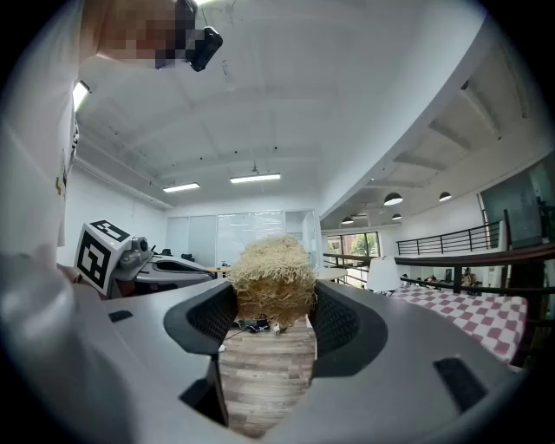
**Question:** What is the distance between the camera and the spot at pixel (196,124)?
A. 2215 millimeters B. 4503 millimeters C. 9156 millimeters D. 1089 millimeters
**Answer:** A.

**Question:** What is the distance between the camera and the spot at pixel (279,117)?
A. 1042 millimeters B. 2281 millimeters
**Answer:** B.

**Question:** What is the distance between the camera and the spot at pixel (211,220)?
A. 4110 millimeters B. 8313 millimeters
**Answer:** A.

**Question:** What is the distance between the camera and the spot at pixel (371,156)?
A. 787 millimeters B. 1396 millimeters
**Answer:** B.

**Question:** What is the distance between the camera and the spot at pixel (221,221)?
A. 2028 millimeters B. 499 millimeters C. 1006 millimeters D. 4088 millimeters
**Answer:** D.

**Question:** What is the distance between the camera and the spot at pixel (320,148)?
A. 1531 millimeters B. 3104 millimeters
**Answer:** B.

